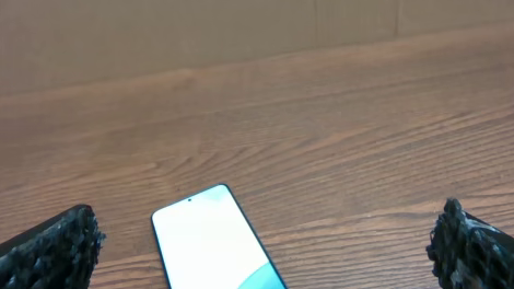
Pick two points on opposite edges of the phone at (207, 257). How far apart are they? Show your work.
Real span ≈ 7.4 cm
Opposite edges: (166, 275), (257, 237)
Apparent span = √((257 - 166)² + (275 - 237)²) = 99 px
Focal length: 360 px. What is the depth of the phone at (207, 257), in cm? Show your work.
Distance = focal length × real span / apparent span = 360 × 7.4 / 99 = 26.9 cm
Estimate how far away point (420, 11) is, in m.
0.637
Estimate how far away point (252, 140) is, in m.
0.422
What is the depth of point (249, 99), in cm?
51.0
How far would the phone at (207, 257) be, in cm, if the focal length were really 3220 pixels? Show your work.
Distance = focal length × real span / apparent span = 3220 × 7.4 / 99 = 240.7 cm
